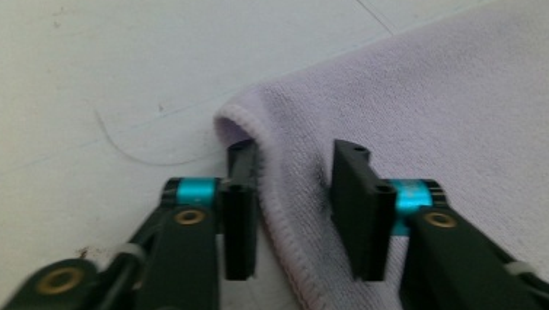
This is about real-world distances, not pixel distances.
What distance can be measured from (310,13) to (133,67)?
0.094 m

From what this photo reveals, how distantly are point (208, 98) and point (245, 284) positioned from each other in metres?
0.074

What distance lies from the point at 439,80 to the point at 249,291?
117 mm

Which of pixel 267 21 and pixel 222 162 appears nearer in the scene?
pixel 222 162

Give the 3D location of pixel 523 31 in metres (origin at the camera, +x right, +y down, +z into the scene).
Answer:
(0.134, -0.067, 0.173)

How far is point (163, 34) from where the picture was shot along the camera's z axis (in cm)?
14.7

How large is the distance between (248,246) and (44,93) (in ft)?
0.356

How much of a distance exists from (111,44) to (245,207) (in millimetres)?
115

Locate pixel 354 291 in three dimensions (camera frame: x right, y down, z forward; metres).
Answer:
(0.021, 0.036, 0.083)

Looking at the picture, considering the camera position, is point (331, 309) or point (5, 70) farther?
point (5, 70)

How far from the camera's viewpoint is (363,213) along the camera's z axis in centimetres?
7.5

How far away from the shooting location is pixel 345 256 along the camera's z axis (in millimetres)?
87

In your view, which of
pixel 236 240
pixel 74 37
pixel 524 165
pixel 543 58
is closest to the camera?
pixel 236 240

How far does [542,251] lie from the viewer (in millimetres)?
96

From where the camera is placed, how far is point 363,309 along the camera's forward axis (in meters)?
0.081

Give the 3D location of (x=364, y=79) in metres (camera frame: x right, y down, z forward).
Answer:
(0.036, -0.030, 0.127)

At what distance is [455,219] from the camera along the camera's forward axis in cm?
7.0

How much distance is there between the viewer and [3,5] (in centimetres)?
14.6

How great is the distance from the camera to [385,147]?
4.39 inches

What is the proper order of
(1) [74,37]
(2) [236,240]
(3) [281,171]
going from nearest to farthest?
(2) [236,240]
(3) [281,171]
(1) [74,37]

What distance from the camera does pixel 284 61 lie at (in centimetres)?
14.6

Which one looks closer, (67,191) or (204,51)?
(67,191)

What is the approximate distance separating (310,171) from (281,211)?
1.7 centimetres
